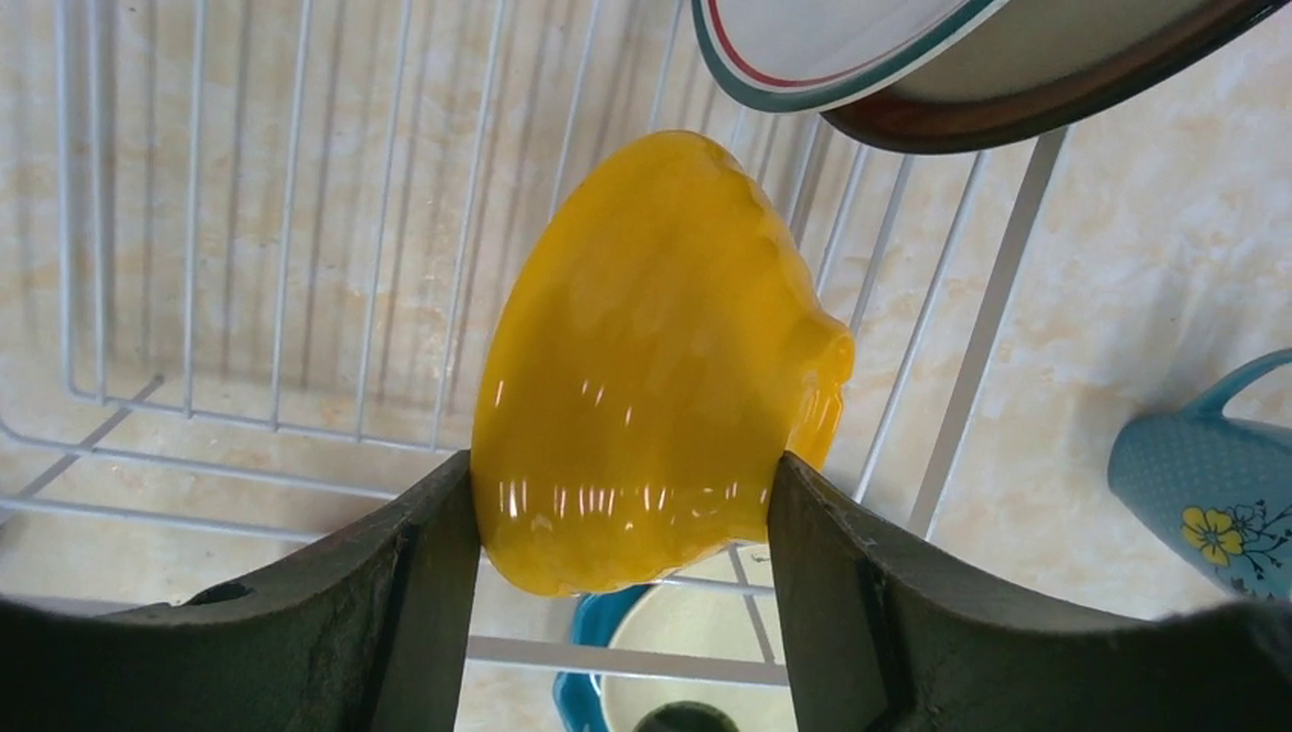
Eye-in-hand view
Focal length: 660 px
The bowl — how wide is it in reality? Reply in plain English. It measures about 7.7 centimeters.
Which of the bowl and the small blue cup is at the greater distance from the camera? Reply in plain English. I'd go with the small blue cup.
